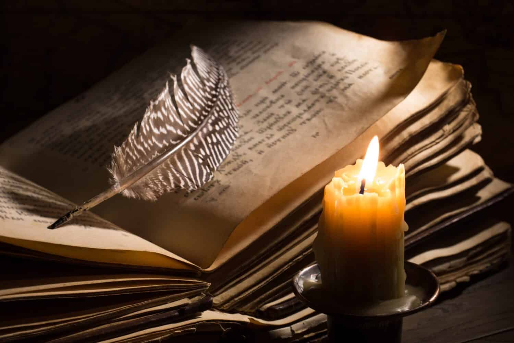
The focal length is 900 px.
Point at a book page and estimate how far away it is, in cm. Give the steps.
Location: (315, 179)
Edges: (208, 270), (461, 72)
Apparent size = √((461 − 208)² + (270 − 72)²) = 321 px
Physical size ≈ 22.4 cm
Depth = focal length × physical size ÷ apparent size = 900 × 22.4 ÷ 321 = 62.8 cm
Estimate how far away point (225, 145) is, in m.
0.662
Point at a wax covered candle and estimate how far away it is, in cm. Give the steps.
Location: (364, 232)
Edges: (357, 303), (373, 138)
Apparent size = √((373 − 357)² + (303 − 138)²) = 166 px
Physical size ≈ 9.1 cm
Depth = focal length × physical size ÷ apparent size = 900 × 9.1 ÷ 166 = 49.3 cm
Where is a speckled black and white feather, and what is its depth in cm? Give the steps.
Location: (180, 132)
Edges: (133, 196), (224, 72)
Apparent size = √((224 − 133)² + (196 − 72)²) = 154 px
Physical size ≈ 11.3 cm
Depth = focal length × physical size ÷ apparent size = 900 × 11.3 ÷ 154 = 66.0 cm
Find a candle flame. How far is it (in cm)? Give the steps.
Location: (369, 163)
Edges: (358, 187), (376, 136)
Apparent size = √((376 − 358)² + (187 − 136)²) = 54 px
Physical size ≈ 3.0 cm
Depth = focal length × physical size ÷ apparent size = 900 × 3.0 ÷ 54 = 50.0 cm
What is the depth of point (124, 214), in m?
0.634
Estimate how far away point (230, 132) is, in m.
0.675
